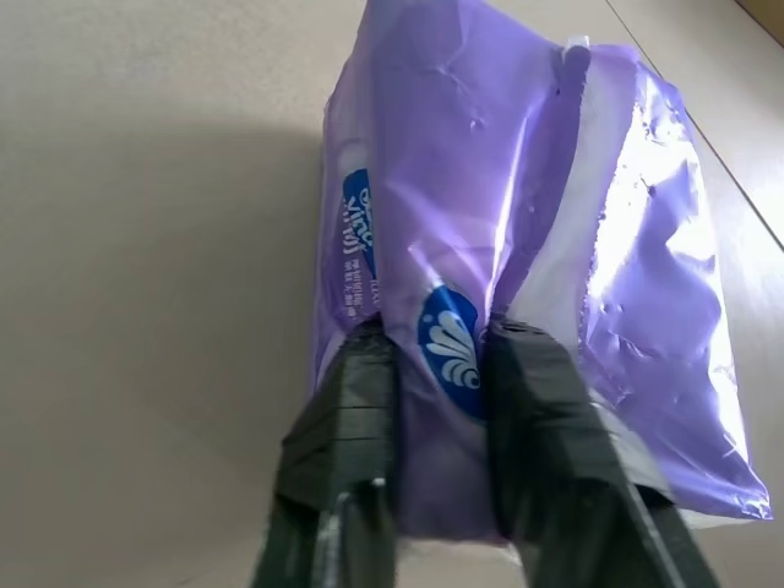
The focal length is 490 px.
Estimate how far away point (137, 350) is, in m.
0.12
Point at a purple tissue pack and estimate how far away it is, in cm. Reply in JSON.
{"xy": [512, 177], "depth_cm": 9.7}
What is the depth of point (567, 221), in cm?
10.3
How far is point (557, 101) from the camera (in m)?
0.11
